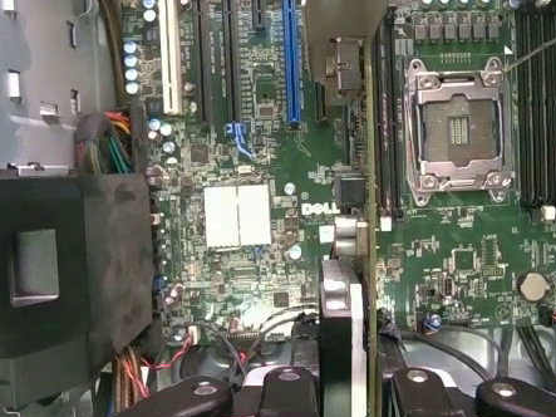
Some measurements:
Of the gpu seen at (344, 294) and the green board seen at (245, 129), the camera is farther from the green board.
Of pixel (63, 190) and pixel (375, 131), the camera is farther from pixel (375, 131).
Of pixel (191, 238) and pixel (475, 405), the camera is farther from pixel (191, 238).
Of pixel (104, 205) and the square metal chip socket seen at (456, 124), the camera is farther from the square metal chip socket seen at (456, 124).
